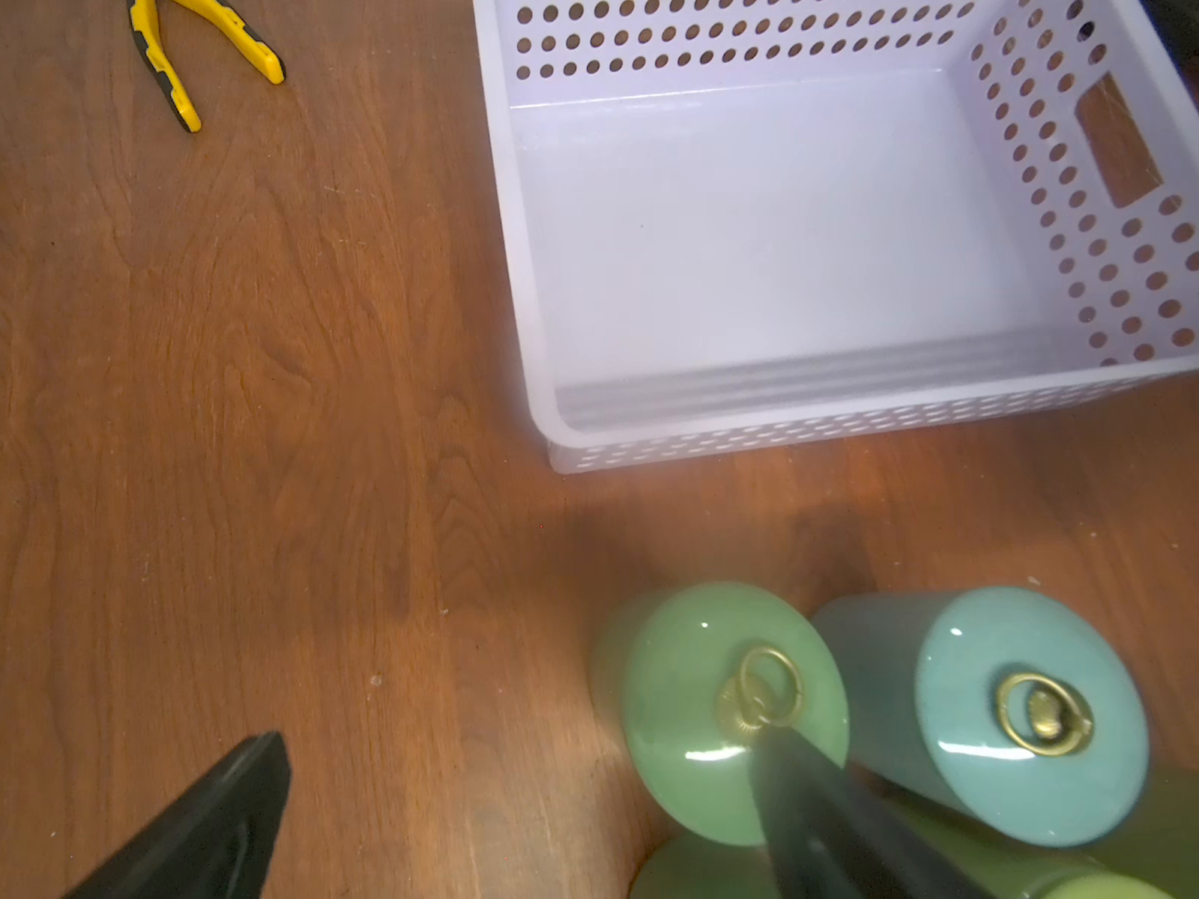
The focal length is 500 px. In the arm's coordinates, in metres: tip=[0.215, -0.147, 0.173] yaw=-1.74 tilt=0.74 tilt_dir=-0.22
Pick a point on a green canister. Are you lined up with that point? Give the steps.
Green canister: at (711, 663)
Going straight down, the gripper lands at: (511, 659)
Gap right in the image ~ 0.065 m
Gap up in the image ~ 0.006 m
Image right, in the arm's axes = (cos(yaw), sin(yaw)) = (cos(-1.74), sin(-1.74)) = (-0.168, -0.986)
Image up, in the arm's axes = (-sin(yaw), cos(yaw)) = (0.986, -0.168)
Move = gap right * image right + gap up * image up = 0.065 * (-0.168, -0.986) + 0.006 * (0.986, -0.168) = (-0.005, -0.065) m
Goal = tip + move = (0.215, -0.147) + (-0.005, -0.065) = (0.210, -0.212) m
Distance to move = sqrt((-0.005)**2 + (-0.065)**2) = 0.065 m
Lined up (within 0.02 m)? 0.065 >= 0.02, so no
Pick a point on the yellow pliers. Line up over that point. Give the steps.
Yellow pliers: at (177, 98)
Going straight down, the gripper lands at: (511, 659)
Gap right in the image ~ -0.206 m
Gap up in the image ~ 0.309 m
Image right, in the arm's axes = (cos(yaw), sin(yaw)) = (cos(-1.74), sin(-1.74)) = (-0.168, -0.986)
Image up, in the arm's axes = (-sin(yaw), cos(yaw)) = (0.986, -0.168)
Move = gap right * image right + gap up * image up = -0.206 * (-0.168, -0.986) + 0.309 * (0.986, -0.168) = (0.339, 0.151) m
Goal = tip + move = (0.215, -0.147) + (0.339, 0.151) = (0.554, 0.004) m
Distance to move = sqrt(0.339**2 + 0.151**2) = 0.371 m
Lined up before moving (within 0.02 m)? 0.371 >= 0.02, so no
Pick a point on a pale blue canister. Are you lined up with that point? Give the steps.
Pale blue canister: at (996, 709)
Going straight down, the gripper lands at: (511, 659)
Gap right in the image ~ 0.161 m
Gap up in the image ~ -0.008 m
Image right, in the arm's axes = (cos(yaw), sin(yaw)) = (cos(-1.74), sin(-1.74)) = (-0.168, -0.986)
Image up, in the arm's axes = (-sin(yaw), cos(yaw)) = (0.986, -0.168)
Move = gap right * image right + gap up * image up = 0.161 * (-0.168, -0.986) + (-0.008) * (0.986, -0.168) = (-0.035, -0.157) m
Goal = tip + move = (0.215, -0.147) + (-0.035, -0.157) = (0.180, -0.304) m
Distance to move = sqrt((-0.035)**2 + (-0.157)**2) = 0.161 m
Lined up (within 0.02 m)? 0.161 >= 0.02, so no
